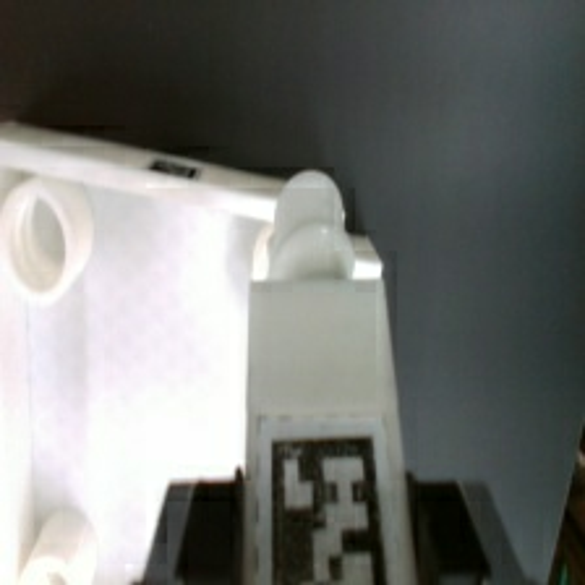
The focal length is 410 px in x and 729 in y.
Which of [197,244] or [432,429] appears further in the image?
[432,429]

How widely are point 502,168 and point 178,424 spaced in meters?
0.195

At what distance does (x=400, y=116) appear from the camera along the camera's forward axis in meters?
0.214

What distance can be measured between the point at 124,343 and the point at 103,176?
60mm

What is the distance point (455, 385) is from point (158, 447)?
174 millimetres

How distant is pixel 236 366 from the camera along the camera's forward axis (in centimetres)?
23.1

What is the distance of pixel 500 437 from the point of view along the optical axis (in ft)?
0.829

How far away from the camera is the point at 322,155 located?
0.704 feet

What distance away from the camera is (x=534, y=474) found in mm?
259

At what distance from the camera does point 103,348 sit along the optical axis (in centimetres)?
22.2

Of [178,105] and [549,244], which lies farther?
[549,244]

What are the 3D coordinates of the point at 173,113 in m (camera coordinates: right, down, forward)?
(-0.061, -0.049, 0.206)

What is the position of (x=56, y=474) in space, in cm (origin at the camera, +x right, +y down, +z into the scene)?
(-13.6, 5.9, 23.4)

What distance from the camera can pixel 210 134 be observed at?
8.21 inches

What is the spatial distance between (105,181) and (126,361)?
64 mm

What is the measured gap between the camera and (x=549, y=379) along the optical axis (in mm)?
248

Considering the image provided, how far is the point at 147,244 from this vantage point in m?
0.214

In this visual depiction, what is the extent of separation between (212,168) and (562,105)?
0.607 ft

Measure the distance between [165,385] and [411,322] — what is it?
0.457ft

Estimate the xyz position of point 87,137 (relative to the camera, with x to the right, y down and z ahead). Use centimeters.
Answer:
(-10.3, -4.2, 20.4)
